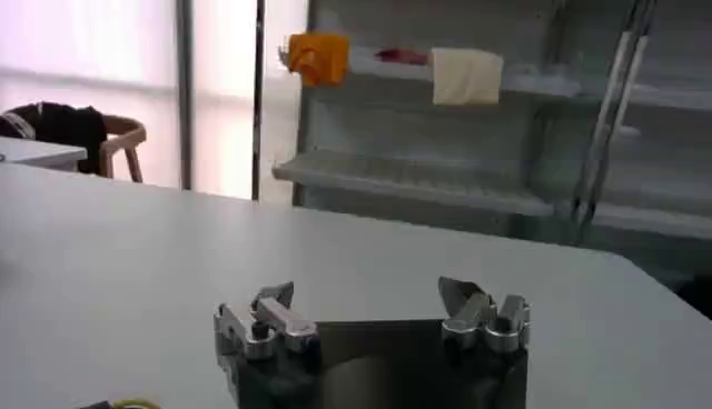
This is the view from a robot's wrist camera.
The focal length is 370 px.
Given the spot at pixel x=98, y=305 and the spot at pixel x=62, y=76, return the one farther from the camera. spot at pixel x=62, y=76
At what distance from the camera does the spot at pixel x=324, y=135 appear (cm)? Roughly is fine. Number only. 155
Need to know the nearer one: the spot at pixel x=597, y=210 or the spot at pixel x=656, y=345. spot at pixel x=656, y=345
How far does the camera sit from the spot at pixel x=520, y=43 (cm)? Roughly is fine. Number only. 136
